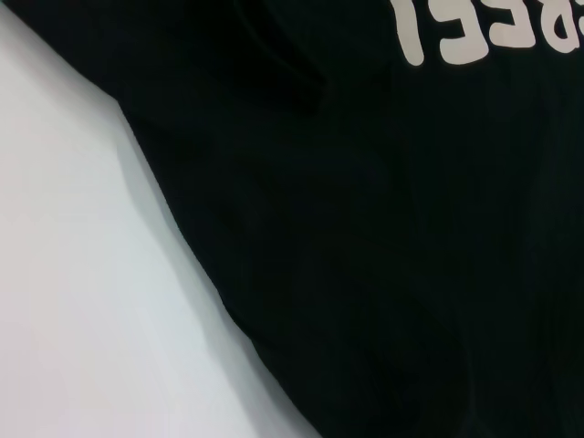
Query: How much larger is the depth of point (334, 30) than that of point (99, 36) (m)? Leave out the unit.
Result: 0.044
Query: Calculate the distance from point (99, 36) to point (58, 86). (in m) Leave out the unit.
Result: 0.023
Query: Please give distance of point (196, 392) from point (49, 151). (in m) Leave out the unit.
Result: 0.092
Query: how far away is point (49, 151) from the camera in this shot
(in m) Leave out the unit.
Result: 0.180
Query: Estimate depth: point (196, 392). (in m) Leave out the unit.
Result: 0.184
